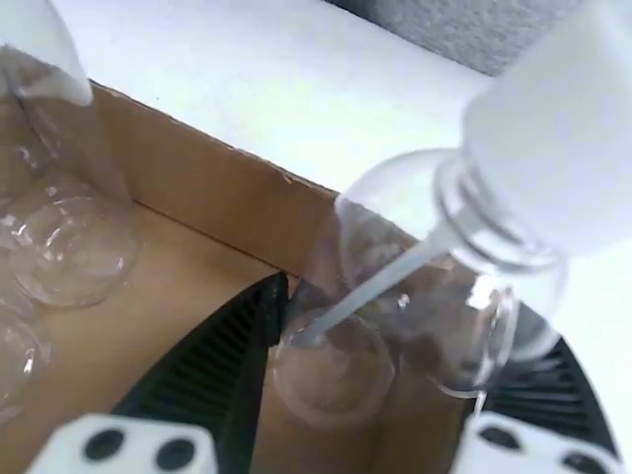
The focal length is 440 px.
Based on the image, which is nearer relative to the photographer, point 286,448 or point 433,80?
point 286,448

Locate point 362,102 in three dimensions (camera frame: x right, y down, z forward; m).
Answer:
(0.019, -0.066, 0.217)

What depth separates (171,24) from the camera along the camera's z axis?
8.48 inches

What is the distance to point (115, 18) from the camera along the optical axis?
0.209 meters

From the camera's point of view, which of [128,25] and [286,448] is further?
[128,25]

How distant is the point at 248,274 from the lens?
0.165m

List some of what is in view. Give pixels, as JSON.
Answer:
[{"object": "open cardboard box", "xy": [189, 189]}]

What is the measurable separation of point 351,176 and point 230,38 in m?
0.095

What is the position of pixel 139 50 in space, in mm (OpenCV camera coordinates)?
(-84, -85, 203)

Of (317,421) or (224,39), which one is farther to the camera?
(224,39)

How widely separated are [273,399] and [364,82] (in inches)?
6.19

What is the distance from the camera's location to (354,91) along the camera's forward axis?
220mm

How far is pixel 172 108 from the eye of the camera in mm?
192

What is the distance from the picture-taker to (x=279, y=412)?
0.469 feet

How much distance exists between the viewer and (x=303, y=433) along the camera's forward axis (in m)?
0.141

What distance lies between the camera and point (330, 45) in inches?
9.14

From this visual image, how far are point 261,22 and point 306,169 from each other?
9.4 centimetres

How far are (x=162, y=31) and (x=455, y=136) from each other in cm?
14.9
